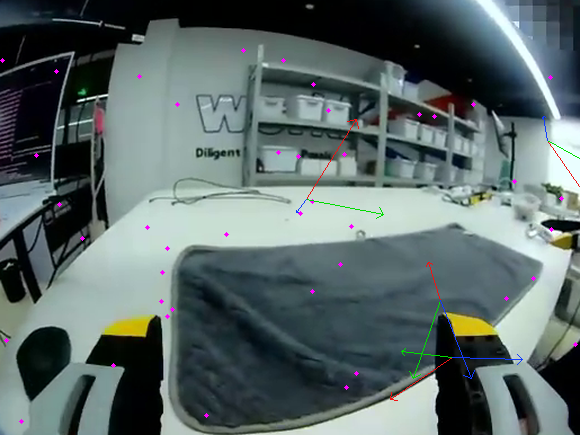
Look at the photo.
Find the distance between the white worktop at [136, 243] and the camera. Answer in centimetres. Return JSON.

{"answer_cm": 41.9}

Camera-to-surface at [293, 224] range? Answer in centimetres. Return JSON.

{"answer_cm": 60.2}

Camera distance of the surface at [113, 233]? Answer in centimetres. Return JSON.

{"answer_cm": 46.0}

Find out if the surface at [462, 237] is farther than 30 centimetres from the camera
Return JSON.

{"answer": true}

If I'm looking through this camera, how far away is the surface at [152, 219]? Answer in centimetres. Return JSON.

{"answer_cm": 59.2}

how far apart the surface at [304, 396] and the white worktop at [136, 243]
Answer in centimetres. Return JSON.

{"answer_cm": 43.2}

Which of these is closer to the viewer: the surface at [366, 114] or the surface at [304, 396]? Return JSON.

{"answer": "surface at [304, 396]"}

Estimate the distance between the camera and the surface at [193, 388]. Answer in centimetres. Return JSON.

{"answer_cm": 14.6}

